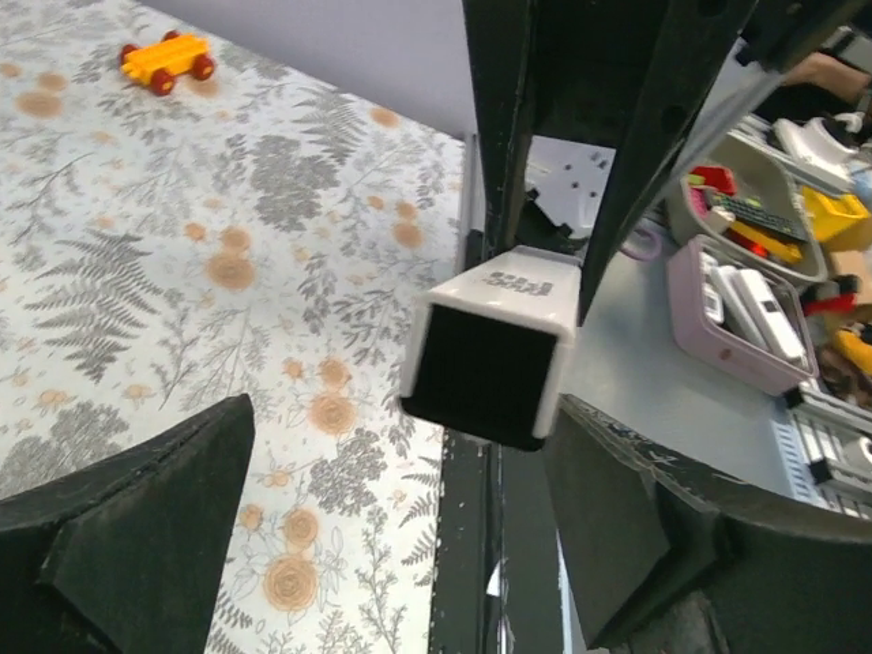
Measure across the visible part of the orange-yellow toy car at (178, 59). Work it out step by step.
Real size ≈ 10.1 cm
Opposite edges: (127, 76), (209, 49)
Size in the image = sqrt((209 - 127)^2 + (76 - 49)^2) = 86 px
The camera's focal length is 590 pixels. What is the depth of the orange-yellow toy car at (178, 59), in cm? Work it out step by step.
Distance from the camera = focal length * real size / size in the image = 590 * 10.1 / 86 = 69.3 cm
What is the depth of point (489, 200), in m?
0.207
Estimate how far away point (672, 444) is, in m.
0.668
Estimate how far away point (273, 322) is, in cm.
55.3
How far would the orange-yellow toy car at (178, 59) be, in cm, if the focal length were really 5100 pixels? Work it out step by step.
Distance from the camera = focal length * real size / size in the image = 5100 * 10.1 / 86 = 599.0 cm
